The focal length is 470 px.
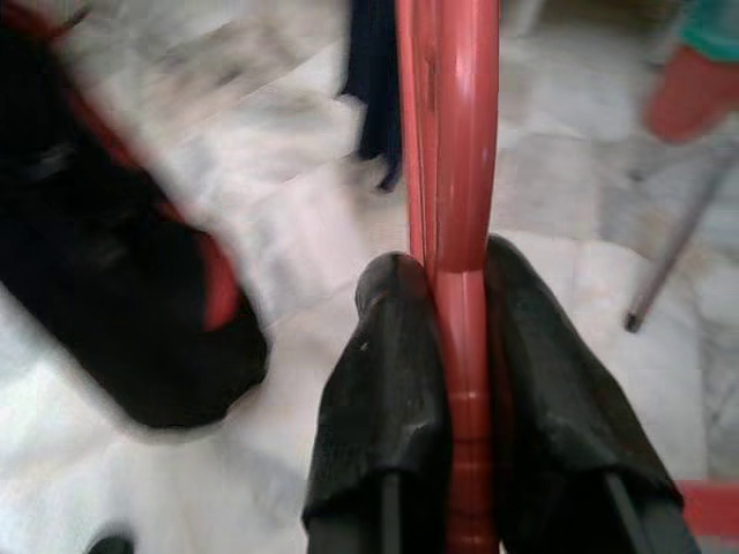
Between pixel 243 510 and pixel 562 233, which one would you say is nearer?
pixel 243 510

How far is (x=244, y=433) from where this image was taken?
767 millimetres

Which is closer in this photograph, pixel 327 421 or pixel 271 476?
pixel 327 421

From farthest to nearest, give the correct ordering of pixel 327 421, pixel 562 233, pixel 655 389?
1. pixel 562 233
2. pixel 655 389
3. pixel 327 421

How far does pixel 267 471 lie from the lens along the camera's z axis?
0.740 m

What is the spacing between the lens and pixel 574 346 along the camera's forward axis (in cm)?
6.4

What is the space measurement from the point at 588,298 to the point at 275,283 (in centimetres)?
60.3

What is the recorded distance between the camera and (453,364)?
0.069 m

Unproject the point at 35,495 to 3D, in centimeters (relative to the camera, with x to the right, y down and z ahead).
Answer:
(-50.3, 34.4, 69.6)

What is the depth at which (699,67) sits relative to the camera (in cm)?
95.1

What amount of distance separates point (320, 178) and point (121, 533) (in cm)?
72.4

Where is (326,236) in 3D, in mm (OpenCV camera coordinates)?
(-90, -63, 949)

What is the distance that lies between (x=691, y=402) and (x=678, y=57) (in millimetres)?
682

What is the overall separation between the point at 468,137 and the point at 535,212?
993mm

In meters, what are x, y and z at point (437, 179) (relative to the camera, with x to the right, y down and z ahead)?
(0.010, -0.013, 0.071)

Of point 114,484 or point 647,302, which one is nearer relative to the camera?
point 114,484

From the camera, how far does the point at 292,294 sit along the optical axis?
88.6cm

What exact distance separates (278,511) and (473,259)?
0.758 metres

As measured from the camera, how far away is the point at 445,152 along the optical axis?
68 mm

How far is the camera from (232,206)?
0.973 meters

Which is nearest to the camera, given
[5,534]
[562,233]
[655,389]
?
[5,534]

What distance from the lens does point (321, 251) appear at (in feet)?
3.058
